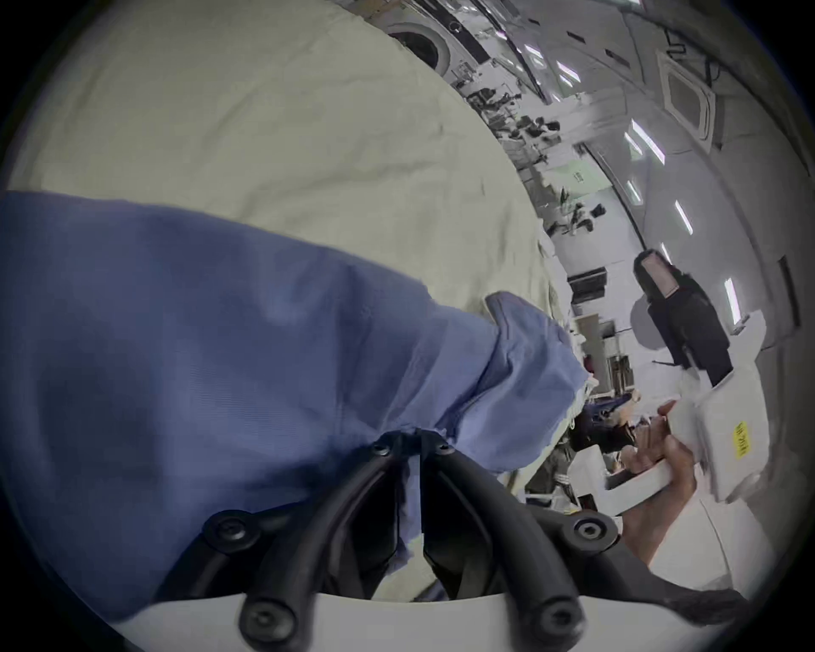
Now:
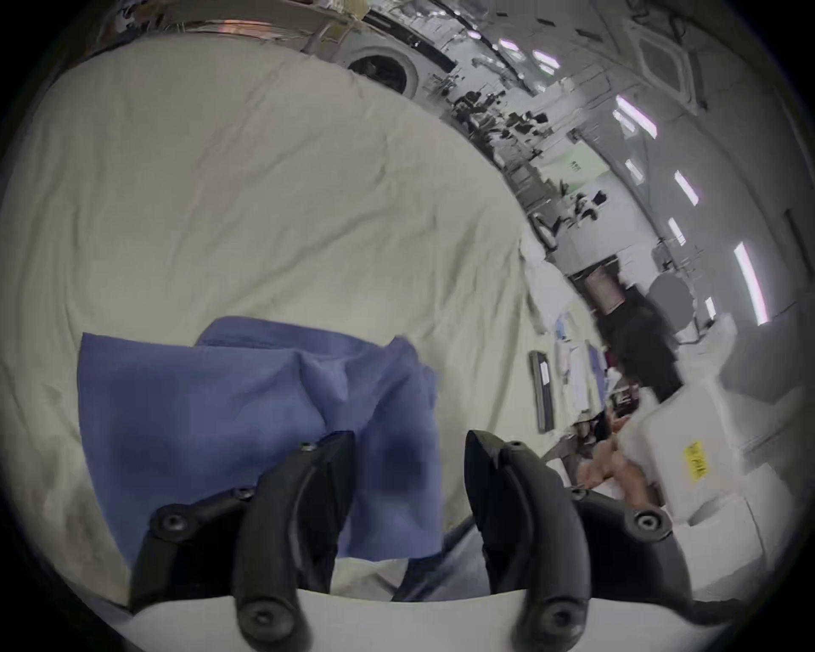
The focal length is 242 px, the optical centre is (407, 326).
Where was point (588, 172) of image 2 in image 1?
[589, 185]
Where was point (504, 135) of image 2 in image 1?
[513, 135]
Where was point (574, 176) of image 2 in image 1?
[575, 186]
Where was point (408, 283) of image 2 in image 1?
[473, 238]
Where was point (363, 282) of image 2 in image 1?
[439, 222]
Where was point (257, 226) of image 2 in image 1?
[335, 124]
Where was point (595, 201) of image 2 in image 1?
[593, 213]
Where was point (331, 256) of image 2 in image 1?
[410, 184]
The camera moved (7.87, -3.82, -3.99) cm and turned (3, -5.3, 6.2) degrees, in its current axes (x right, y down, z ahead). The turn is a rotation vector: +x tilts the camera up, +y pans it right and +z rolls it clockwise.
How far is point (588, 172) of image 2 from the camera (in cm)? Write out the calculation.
Match in image 1: (589, 185)
Lens distortion: too large to triangulate
Estimated depth ≈ 321.0 cm
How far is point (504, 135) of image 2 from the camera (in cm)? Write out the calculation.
Match in image 1: (513, 135)
Lens distortion: too large to triangulate
Estimated depth ≈ 317.8 cm
